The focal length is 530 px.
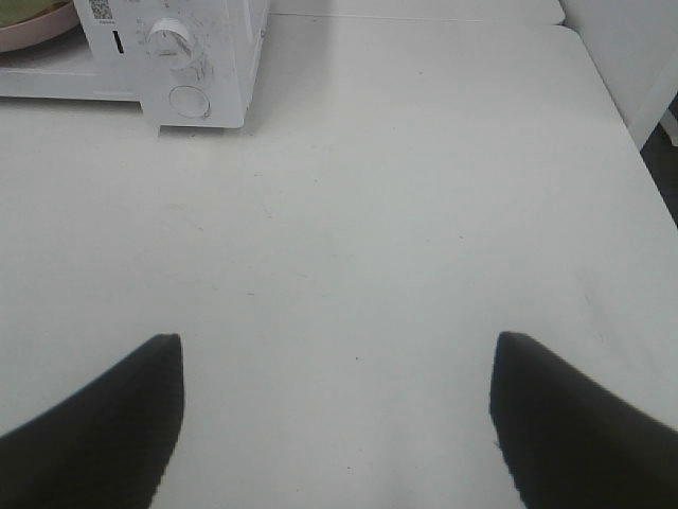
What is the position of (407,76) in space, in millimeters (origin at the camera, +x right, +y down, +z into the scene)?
(79, -182, 612)

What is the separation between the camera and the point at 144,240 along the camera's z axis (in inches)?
17.68

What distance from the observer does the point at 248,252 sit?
0.444 metres

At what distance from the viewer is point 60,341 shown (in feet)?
1.273

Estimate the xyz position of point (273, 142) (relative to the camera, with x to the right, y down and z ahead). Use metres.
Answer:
(-0.065, -0.092, 0.531)

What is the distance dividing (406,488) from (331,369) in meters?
0.091

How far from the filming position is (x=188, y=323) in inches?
15.78

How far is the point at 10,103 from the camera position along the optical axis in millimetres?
550

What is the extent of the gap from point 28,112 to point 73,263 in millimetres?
210

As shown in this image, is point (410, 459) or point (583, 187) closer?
point (410, 459)

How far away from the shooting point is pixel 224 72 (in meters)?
0.465

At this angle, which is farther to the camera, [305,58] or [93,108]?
[305,58]

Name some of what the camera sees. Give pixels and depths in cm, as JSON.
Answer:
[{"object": "pink plate", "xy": [33, 25], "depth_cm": 50.0}]

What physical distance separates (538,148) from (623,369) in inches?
9.47

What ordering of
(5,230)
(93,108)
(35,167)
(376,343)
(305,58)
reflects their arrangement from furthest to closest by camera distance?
(305,58)
(93,108)
(35,167)
(5,230)
(376,343)

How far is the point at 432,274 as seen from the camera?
0.439 m

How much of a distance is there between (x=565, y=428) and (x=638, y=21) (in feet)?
1.982

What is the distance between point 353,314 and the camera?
1.349 ft
